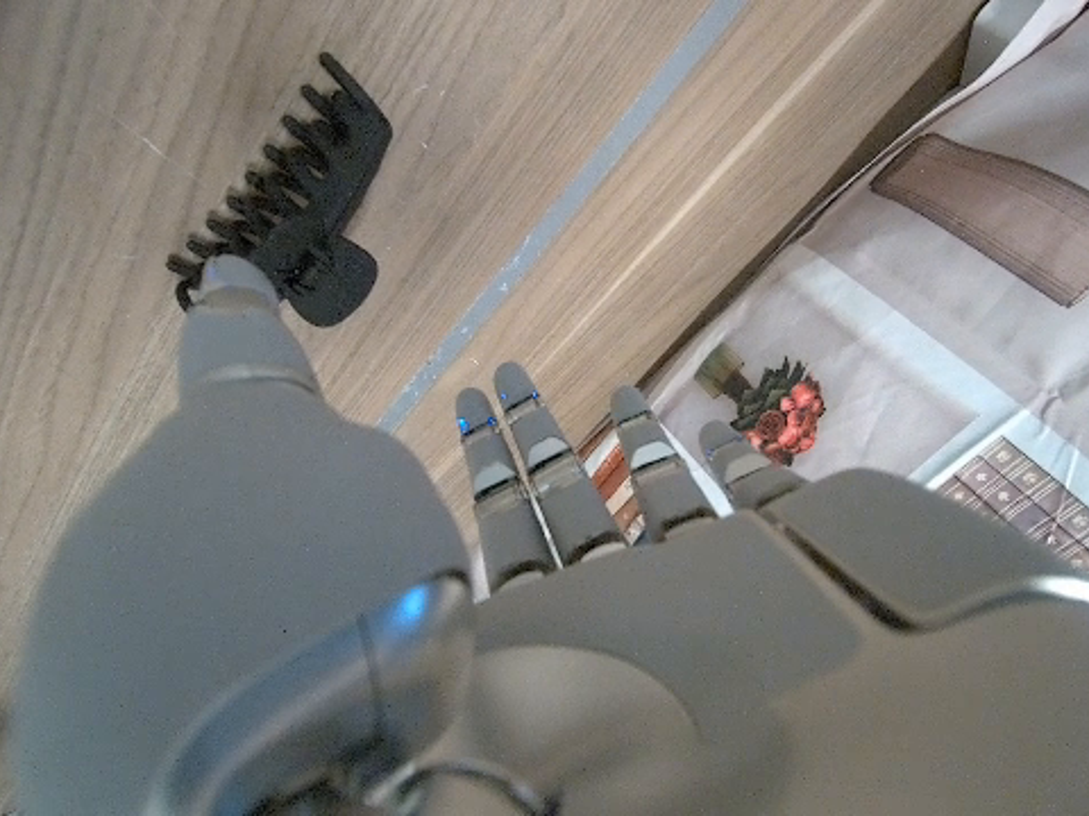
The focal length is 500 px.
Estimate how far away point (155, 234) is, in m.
0.20
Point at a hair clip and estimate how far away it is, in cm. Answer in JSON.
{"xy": [289, 214], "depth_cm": 18.4}
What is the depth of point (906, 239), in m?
0.38
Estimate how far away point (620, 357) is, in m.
0.48
